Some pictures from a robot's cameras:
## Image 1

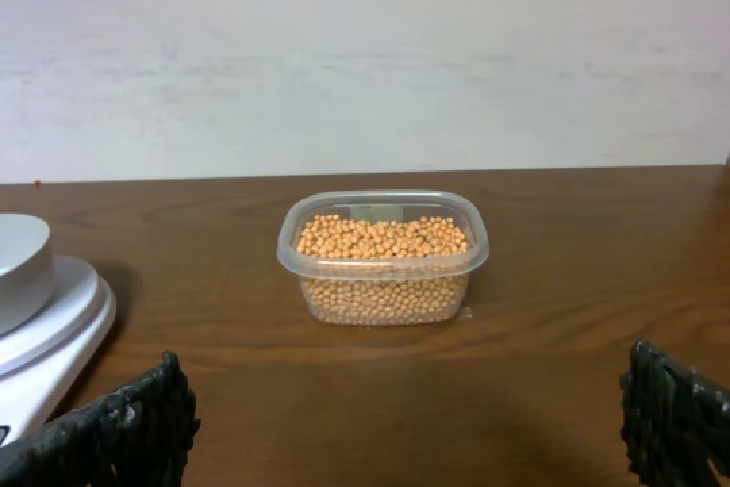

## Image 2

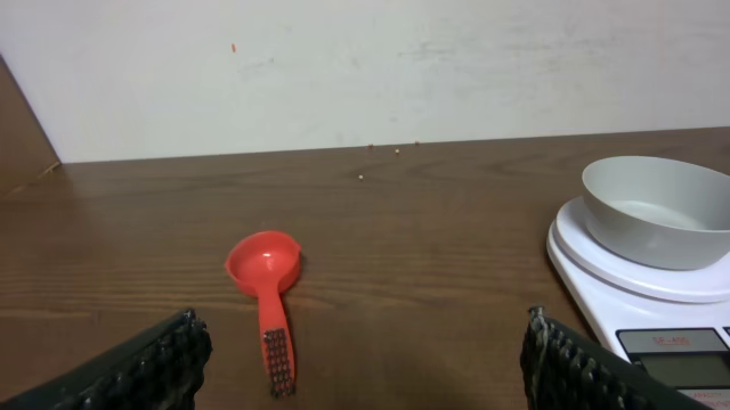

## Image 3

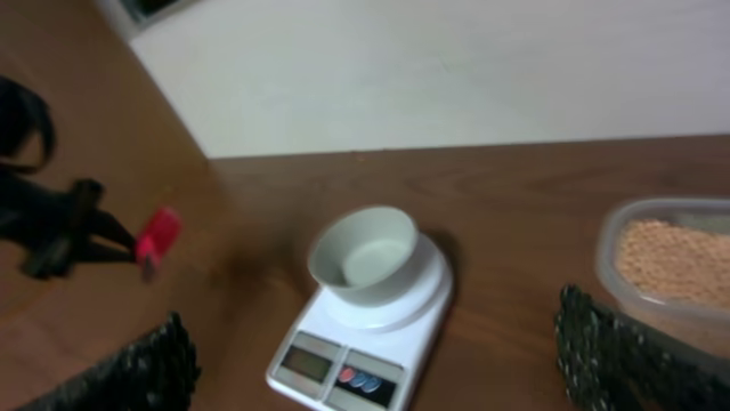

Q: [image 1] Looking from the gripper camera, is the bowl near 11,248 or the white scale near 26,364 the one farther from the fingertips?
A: The bowl
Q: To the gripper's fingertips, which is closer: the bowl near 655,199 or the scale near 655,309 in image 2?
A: The scale
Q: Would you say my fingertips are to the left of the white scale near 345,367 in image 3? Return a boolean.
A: False
